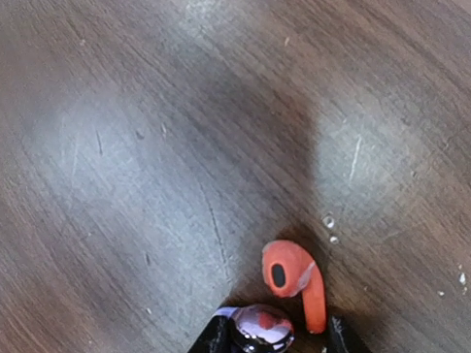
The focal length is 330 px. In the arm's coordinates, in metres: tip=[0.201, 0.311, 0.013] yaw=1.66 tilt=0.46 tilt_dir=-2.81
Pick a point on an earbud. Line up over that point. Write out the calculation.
Earbud: at (290, 270)
Where the gripper would land: (278, 333)
Offset right in the picture: about 0.005 m
Offset up in the picture: about 0.025 m
Picture right, in the arm's axes = (cos(yaw), sin(yaw)) = (cos(1.66), sin(1.66)) = (-0.089, 0.996)
Picture up, in the arm's axes = (-sin(yaw), cos(yaw)) = (-0.996, -0.089)
Move = offset right * picture right + offset up * picture up = 0.005 * (-0.089, 0.996) + 0.025 * (-0.996, -0.089) = (-0.025, 0.003) m
New position = tip + move = (0.201, 0.311) + (-0.025, 0.003) = (0.176, 0.314) m
Length of the move = sqrt((-0.025)^2 + 0.003^2) = 0.025 m
Lined up to begin with (within 0.02 m)? 0.025 >= 0.02, so no
